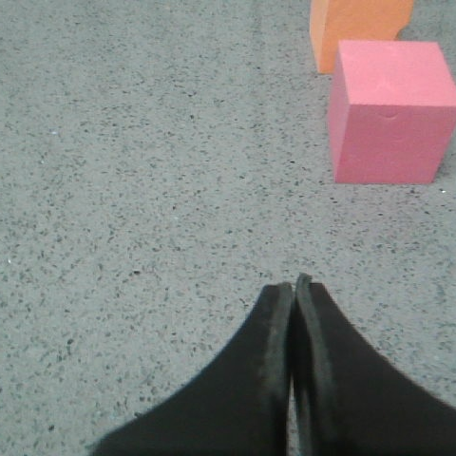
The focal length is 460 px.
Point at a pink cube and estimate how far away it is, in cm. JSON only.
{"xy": [396, 102], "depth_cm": 23.6}
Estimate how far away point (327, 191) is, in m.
0.275
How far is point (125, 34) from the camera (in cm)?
37.1
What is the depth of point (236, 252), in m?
0.244
